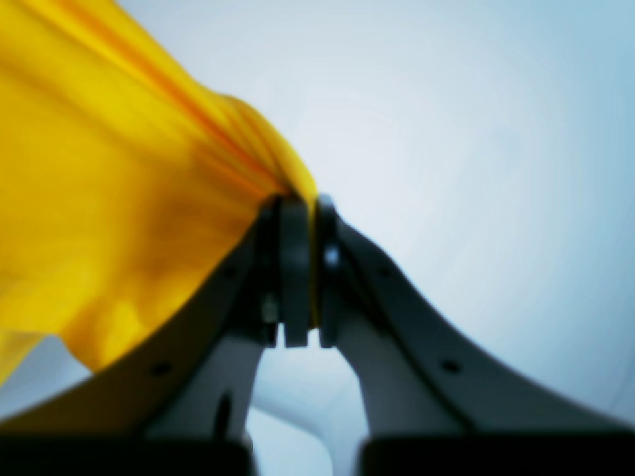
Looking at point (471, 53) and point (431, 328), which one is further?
point (471, 53)

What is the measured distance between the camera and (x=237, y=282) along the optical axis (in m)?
0.082

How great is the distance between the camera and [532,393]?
2.13 inches

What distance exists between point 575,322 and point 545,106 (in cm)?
43.5

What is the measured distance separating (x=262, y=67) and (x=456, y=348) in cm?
49.3

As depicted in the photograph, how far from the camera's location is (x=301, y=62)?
48.0 centimetres

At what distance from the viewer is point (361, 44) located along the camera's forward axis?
18.81 inches

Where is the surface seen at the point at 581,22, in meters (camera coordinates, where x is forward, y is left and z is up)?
(0.482, -0.347, 0.284)

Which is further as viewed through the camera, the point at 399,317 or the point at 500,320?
the point at 500,320

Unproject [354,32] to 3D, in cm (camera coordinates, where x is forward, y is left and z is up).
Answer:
(47.1, -4.8, 26.8)

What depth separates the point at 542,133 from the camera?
0.540 metres

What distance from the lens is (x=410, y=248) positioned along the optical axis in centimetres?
61.2

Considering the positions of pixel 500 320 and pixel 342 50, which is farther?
pixel 500 320

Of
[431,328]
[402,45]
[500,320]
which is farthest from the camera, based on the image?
[500,320]

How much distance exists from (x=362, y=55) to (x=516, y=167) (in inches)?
11.41

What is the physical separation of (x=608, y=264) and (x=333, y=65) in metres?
0.592

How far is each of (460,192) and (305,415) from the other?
0.593 m

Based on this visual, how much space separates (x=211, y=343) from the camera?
6.5 cm

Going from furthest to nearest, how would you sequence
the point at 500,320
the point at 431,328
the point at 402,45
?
the point at 500,320
the point at 402,45
the point at 431,328

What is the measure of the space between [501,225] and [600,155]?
0.172 m

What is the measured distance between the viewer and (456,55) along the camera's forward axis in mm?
490

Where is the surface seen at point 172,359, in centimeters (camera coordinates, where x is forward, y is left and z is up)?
(6.1, 2.5, -2.1)

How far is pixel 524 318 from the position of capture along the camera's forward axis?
699 mm
